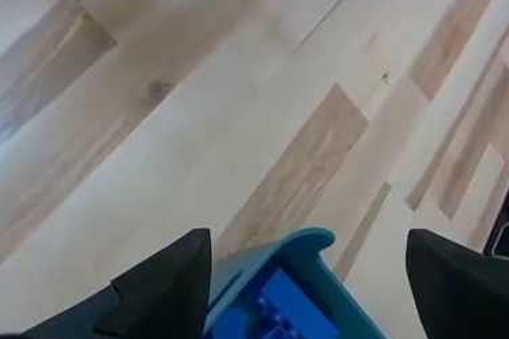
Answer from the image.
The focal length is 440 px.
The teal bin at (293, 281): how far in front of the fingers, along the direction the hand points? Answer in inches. 5.6 inches
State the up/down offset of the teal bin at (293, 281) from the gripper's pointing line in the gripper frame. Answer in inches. down by 4.1 inches
